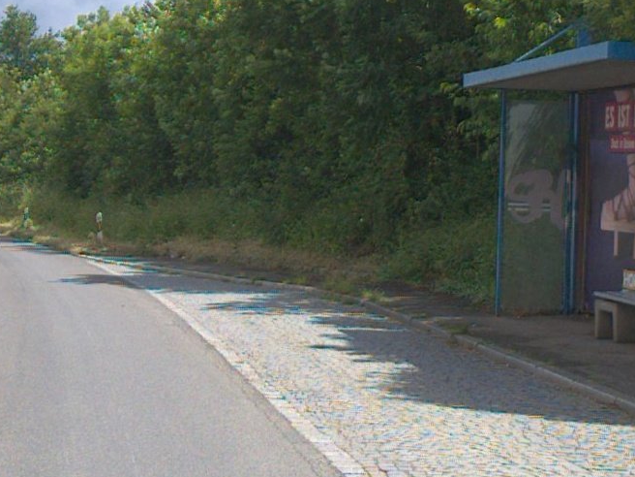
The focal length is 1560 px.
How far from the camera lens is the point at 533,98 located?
21028mm

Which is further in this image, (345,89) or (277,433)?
(345,89)

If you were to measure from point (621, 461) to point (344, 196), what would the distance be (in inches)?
874

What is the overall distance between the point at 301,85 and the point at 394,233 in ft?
11.0

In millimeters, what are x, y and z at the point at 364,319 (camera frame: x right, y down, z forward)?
(583, 969, 19739)

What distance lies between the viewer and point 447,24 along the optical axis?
28072 mm

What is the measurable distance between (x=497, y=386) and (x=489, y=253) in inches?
426

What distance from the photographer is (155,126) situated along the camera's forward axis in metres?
47.9

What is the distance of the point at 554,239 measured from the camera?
1970 centimetres

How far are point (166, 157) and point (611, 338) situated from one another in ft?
108

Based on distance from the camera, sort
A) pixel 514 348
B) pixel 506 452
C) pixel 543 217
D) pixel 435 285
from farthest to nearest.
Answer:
pixel 435 285 > pixel 543 217 > pixel 514 348 > pixel 506 452

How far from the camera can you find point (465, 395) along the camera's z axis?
12.6 metres

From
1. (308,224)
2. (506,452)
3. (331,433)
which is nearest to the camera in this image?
(506,452)

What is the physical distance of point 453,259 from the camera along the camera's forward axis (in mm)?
25628

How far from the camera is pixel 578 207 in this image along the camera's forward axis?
19.8 meters

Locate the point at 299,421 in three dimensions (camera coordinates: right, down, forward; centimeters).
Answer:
(-13, 121, 1094)

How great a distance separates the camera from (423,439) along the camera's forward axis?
10181 millimetres

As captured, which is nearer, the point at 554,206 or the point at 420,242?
the point at 554,206

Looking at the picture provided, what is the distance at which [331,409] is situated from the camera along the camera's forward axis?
1164 centimetres

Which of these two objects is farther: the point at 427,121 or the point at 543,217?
the point at 427,121

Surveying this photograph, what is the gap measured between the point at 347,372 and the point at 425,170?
51.1ft

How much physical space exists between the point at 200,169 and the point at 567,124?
1018 inches

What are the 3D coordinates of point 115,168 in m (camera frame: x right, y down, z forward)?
(-7.06, -2.33, 54.34)
